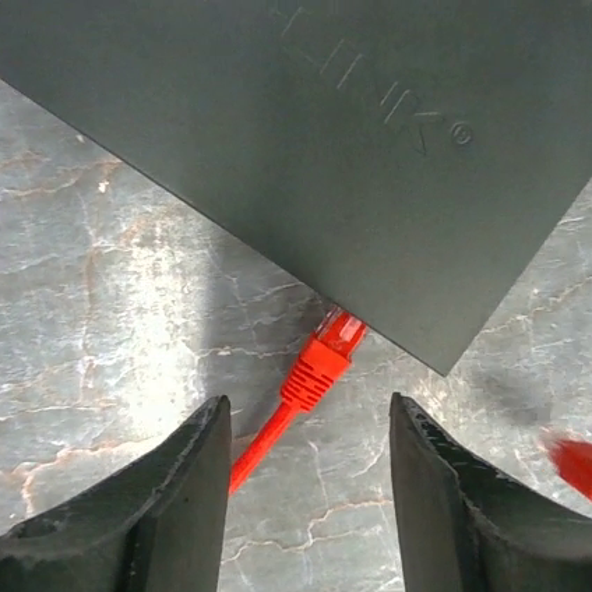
Q1. Looking at the image, how far left or right of the fingertips is the red plug at x=324, y=359? Reply in plain English.
A1. Should be 0.4 cm to the right.

Q2. What forward advance puts the fingertips level with the red plug at x=324, y=359? Reply in plain English.
A2. Around 2.4 cm to go.

